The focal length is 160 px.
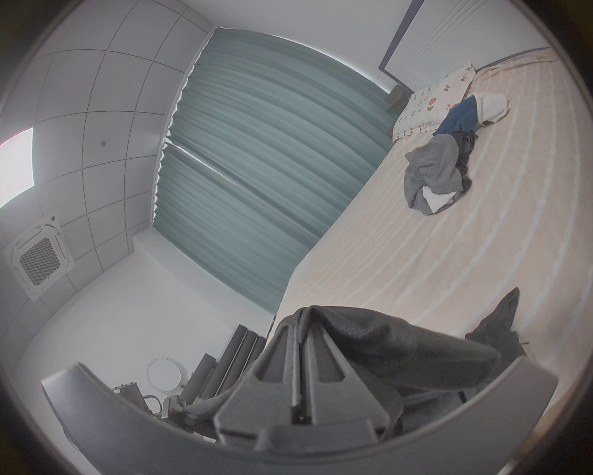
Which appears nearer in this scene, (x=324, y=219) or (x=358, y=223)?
(x=358, y=223)

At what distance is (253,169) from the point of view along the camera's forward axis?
1.656 meters

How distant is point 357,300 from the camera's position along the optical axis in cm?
48.3

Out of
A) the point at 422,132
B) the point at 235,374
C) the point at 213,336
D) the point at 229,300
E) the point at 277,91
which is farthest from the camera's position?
the point at 229,300

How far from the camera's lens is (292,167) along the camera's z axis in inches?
61.83

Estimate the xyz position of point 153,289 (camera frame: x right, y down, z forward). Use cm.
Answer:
(-229.8, 84.2, 198.6)

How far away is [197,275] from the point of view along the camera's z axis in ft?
7.842

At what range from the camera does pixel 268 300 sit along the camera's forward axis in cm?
251.2

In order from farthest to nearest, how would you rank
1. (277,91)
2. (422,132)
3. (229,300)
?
(229,300) > (277,91) > (422,132)

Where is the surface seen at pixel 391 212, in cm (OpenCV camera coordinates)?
(39.8, -10.5, 60.5)

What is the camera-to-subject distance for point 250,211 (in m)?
1.884

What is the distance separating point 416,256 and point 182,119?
8.719 ft

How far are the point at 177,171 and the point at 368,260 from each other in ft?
8.297

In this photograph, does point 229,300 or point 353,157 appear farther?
point 229,300

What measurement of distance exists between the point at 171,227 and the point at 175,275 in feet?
2.675

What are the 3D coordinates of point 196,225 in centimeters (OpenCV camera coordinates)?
(-148.8, -18.6, 216.0)

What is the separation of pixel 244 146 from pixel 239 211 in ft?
2.512

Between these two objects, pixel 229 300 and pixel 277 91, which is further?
pixel 229 300

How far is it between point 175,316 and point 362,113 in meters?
3.518

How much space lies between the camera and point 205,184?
1844mm

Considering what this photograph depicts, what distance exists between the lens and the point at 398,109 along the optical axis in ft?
3.535

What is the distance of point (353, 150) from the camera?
1.382m

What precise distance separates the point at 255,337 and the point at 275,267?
119.1cm
